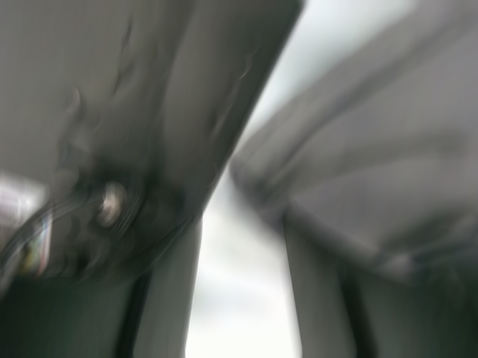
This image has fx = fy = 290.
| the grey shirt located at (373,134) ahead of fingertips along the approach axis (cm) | 2.0 |
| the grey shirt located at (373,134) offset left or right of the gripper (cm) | right 6.5 |
